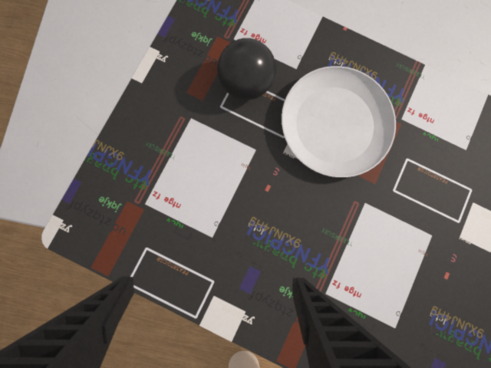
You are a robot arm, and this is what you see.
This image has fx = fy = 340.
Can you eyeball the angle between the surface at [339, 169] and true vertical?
56 degrees
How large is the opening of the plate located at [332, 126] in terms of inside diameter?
0.132 meters
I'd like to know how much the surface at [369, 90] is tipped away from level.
37 degrees
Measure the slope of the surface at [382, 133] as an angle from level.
33 degrees
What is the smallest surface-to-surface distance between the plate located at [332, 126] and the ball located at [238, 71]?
0.022 meters
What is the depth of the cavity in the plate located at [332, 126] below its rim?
0.015 meters
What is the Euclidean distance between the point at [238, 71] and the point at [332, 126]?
0.135 meters
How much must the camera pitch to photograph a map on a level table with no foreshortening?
8 degrees
